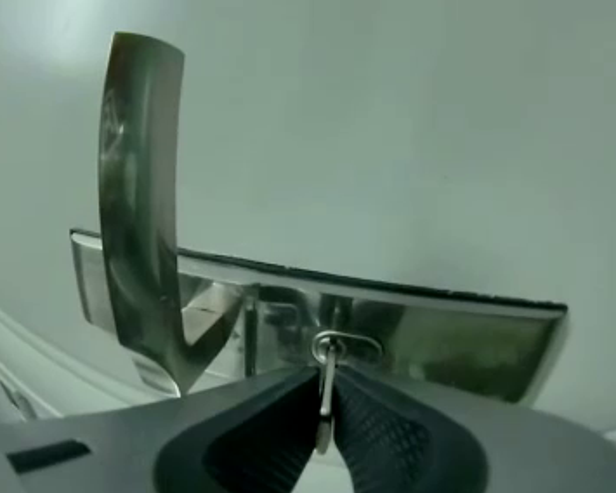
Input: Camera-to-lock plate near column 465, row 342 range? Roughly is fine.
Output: approximately 12cm
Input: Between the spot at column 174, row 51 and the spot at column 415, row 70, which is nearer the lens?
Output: the spot at column 174, row 51
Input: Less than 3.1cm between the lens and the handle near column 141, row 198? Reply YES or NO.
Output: NO
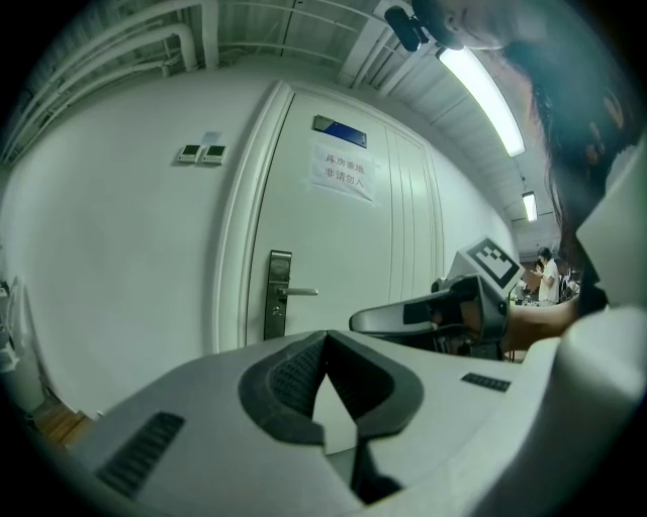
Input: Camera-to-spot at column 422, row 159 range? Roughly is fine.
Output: approximately 81cm
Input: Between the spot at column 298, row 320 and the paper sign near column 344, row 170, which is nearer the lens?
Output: the spot at column 298, row 320
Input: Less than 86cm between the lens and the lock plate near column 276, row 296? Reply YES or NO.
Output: YES
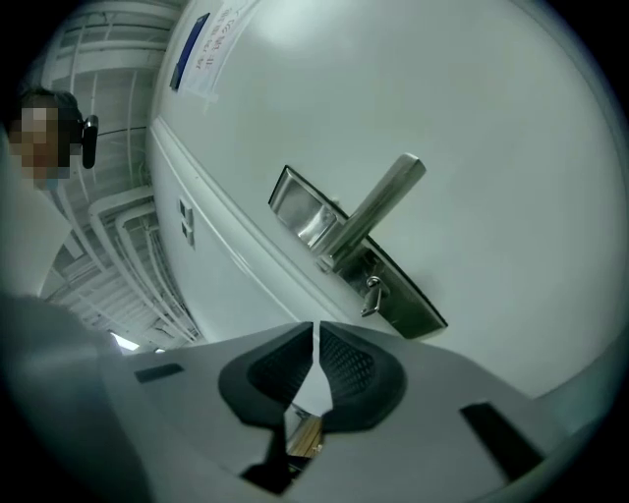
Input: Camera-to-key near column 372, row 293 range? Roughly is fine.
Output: approximately 17cm
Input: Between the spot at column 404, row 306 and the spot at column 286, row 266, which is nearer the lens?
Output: the spot at column 404, row 306
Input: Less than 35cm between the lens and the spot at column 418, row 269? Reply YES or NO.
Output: YES
